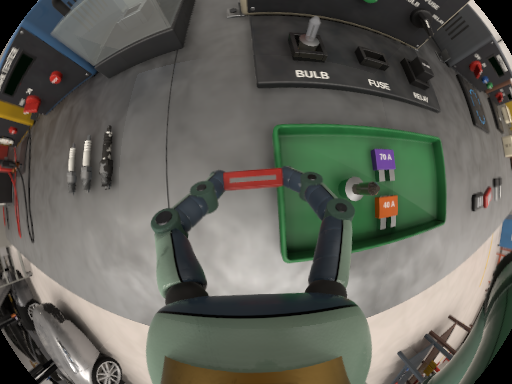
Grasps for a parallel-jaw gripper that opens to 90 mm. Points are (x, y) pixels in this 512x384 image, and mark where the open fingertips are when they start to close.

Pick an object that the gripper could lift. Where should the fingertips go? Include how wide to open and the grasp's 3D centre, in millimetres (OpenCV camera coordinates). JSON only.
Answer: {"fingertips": [[97, 185], [125, 178]], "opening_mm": 59, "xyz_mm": [-179, -12, 162]}

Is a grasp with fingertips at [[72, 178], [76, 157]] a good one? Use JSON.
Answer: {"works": false, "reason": "too_narrow"}

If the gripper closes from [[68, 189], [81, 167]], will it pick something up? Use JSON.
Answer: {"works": true}

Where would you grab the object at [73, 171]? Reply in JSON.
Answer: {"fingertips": [[68, 156], [82, 168]]}

